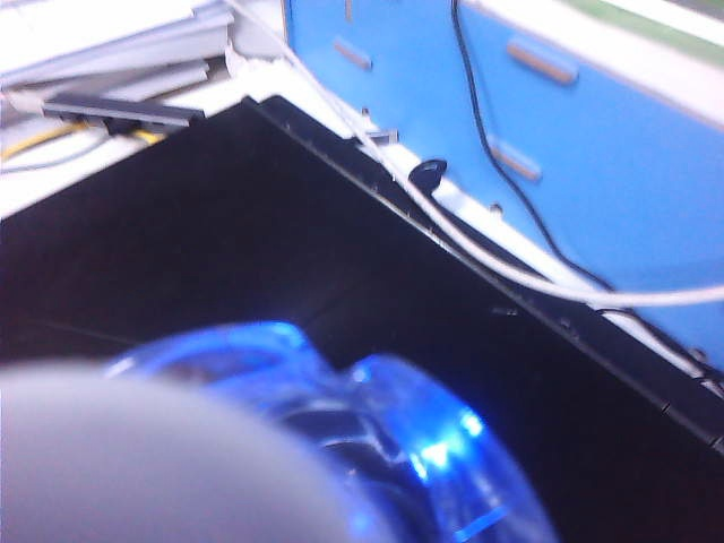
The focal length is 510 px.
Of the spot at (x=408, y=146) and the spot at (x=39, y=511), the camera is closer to the spot at (x=39, y=511).
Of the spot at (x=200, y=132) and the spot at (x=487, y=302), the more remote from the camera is the spot at (x=200, y=132).
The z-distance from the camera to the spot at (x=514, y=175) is 30cm.
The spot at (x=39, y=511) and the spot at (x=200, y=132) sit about 24cm from each other.
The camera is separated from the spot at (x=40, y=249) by 28cm.
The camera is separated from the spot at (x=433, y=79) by 32cm.
